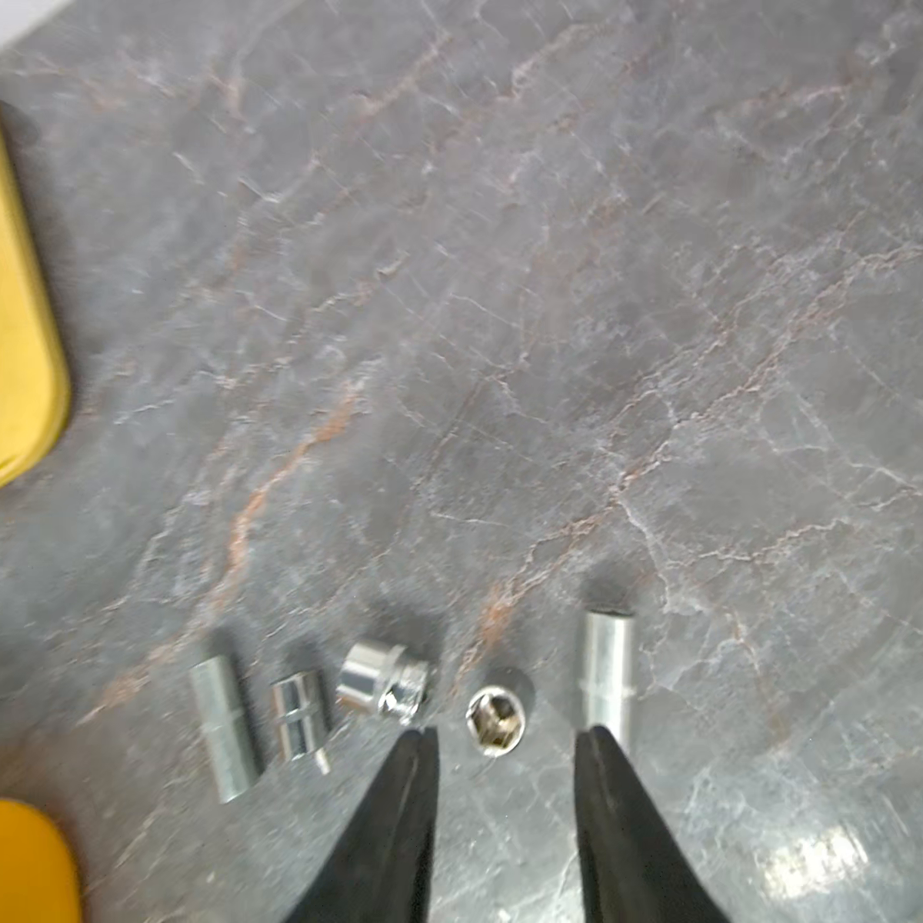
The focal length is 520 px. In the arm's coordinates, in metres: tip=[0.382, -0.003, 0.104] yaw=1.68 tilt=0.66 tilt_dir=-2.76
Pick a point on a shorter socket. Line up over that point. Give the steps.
Shorter socket: pixel (384, 678)
Going straight down, the gripper lands at: (560, 658)
Gap right in the image ≈ -0.057 m
Gap up in the image ≈ -0.005 m
Image right, in the arm's axes = (cos(yaw), sin(yaw)) = (cos(1.68), sin(1.68)) = (-0.109, 0.994)
Image up, in the arm's axes = (-sin(yaw), cos(yaw)) = (-0.994, -0.109)
Move = gap right × image right + gap up × image up = -0.057 × (-0.109, 0.994) + (-0.005) × (-0.994, -0.109) = (0.011, -0.056) m
Goal = tip + move = (0.382, -0.003) + (0.011, -0.056) = (0.393, -0.059) m
Length of the move = √(0.011² + (-0.056)²) = 0.057 m
Lined up to begin with (within 0.02 m)? 0.057 ≥ 0.02, so no
